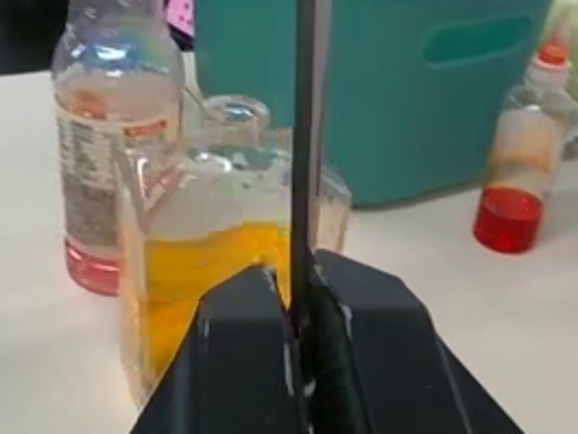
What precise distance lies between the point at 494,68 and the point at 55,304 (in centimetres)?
29.0

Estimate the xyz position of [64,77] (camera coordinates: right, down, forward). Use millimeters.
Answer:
(-107, -67, 400)

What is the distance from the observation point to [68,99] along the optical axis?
1.313ft

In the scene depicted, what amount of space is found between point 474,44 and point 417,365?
1.497ft

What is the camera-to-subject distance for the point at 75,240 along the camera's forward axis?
1.444 feet

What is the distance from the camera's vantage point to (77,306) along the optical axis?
1.440ft

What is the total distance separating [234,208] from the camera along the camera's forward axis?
0.347 m

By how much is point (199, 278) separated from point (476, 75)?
24.5cm

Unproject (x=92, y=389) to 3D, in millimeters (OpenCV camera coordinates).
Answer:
(-92, 80, 393)

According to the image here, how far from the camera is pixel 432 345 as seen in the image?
0.074 meters

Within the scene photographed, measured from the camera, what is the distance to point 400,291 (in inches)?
3.19

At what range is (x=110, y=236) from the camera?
1.407ft

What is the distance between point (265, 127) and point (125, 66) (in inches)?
3.37

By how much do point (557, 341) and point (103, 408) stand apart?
239 millimetres

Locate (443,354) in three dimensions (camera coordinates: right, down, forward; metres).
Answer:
(0.013, 0.012, 0.074)

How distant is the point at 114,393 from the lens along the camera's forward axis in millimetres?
393

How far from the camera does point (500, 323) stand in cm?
47.0
